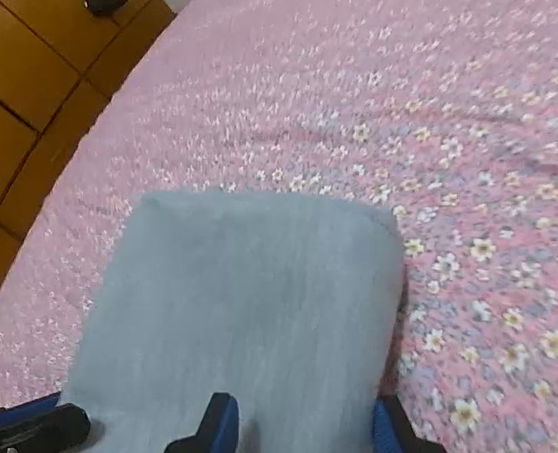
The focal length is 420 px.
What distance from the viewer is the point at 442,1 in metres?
0.295

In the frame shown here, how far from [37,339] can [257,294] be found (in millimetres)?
293

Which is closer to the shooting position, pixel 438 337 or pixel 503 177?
pixel 438 337

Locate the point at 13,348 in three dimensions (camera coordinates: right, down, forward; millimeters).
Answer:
(-284, 115, 358)

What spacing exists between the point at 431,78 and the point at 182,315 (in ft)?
0.674

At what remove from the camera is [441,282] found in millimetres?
164

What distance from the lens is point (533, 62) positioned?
20.4cm

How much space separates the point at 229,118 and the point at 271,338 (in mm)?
251

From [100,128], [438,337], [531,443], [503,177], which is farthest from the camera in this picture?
[100,128]

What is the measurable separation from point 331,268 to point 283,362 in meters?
0.035

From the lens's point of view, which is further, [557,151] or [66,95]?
[66,95]

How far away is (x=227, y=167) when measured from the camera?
0.298 m

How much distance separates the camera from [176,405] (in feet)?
0.505

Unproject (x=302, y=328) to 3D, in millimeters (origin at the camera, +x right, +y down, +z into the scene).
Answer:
(7, 33, 131)

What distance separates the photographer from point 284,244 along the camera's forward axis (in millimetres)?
151

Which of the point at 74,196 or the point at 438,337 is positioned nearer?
the point at 438,337

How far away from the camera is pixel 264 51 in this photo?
40.1 centimetres

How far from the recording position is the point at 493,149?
0.614ft

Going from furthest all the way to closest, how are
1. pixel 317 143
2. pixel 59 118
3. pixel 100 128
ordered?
pixel 59 118
pixel 100 128
pixel 317 143

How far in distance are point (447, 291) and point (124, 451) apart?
16.0cm

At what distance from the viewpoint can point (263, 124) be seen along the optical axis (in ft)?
1.009

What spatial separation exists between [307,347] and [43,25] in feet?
6.619

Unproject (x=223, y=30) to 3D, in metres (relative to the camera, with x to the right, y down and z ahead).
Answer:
(-0.079, -0.277, 0.532)
